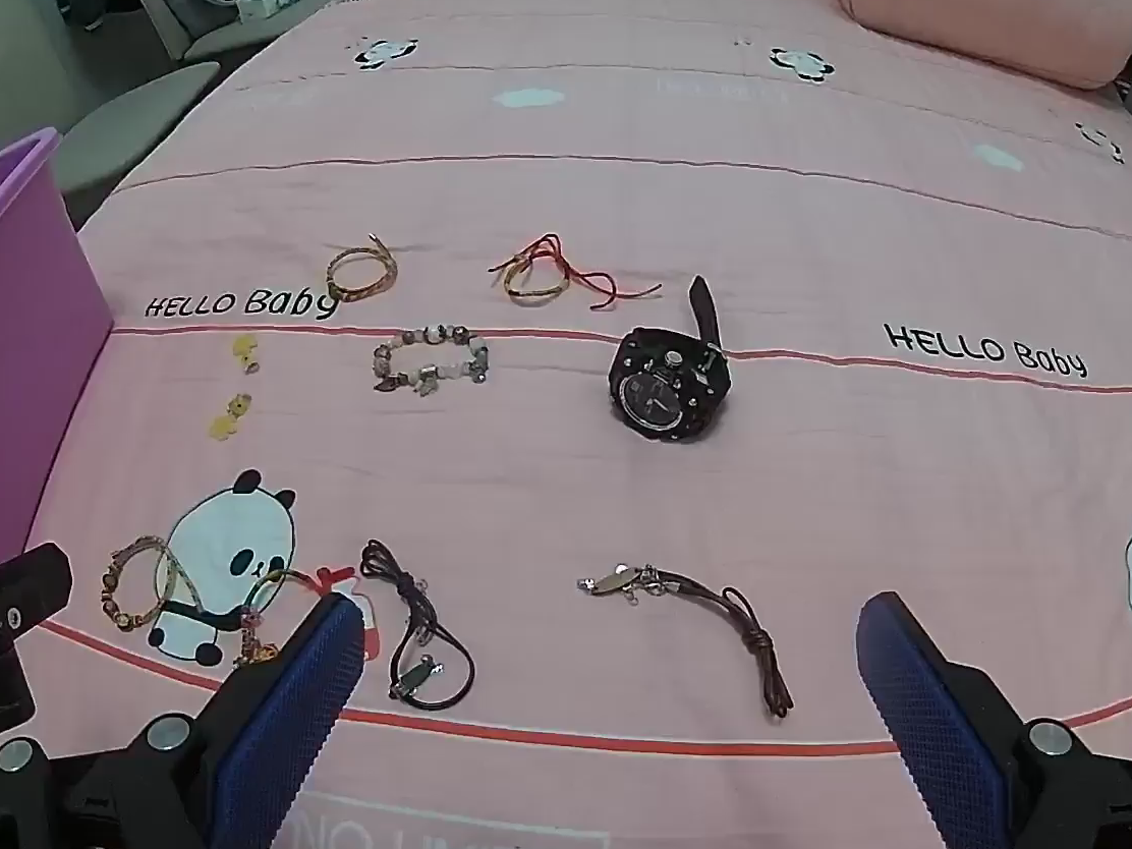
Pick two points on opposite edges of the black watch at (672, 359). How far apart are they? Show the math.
True span ≈ 6.4 cm
Endpoints: (646, 328), (715, 411)
Span in pixels = √((715 - 646)² + (411 - 328)²) = 108 px
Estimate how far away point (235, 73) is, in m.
0.742
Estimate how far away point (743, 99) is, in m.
0.641
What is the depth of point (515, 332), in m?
0.403
